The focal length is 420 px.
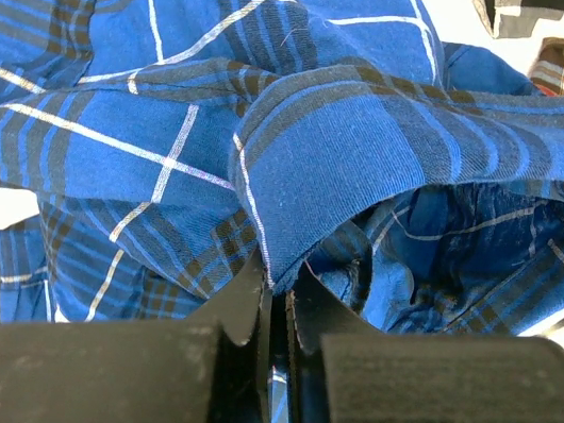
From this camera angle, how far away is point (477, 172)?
101 mm

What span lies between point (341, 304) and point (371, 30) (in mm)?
118

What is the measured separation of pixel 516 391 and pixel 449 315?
23.2 centimetres

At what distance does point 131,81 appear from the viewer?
18.1cm

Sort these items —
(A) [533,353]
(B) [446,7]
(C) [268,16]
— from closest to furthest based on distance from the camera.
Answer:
(A) [533,353] → (C) [268,16] → (B) [446,7]

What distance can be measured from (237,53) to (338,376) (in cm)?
17.7

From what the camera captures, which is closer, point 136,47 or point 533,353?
point 533,353

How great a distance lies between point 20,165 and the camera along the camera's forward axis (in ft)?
0.641

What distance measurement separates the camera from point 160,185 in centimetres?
17.6

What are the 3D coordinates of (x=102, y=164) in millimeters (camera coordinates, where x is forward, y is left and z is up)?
(179, 78, 21)

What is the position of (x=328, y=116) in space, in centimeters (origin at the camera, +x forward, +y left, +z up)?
(11.0, -1.2, 2.5)

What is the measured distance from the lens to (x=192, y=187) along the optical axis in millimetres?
175

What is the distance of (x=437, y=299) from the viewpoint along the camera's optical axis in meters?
0.251

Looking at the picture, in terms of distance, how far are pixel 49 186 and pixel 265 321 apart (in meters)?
0.155

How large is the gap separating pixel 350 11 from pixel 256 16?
4.2cm

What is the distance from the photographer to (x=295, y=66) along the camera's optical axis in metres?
0.173

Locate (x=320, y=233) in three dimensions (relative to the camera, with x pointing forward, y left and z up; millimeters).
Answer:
(101, -9, -5)

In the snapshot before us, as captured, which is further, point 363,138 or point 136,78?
point 136,78

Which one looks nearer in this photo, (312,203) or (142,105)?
(312,203)

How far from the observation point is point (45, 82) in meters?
0.245

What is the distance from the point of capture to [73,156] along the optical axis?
18.2 centimetres

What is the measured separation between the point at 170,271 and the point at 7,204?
0.726 feet

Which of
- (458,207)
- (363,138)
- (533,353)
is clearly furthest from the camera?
(458,207)
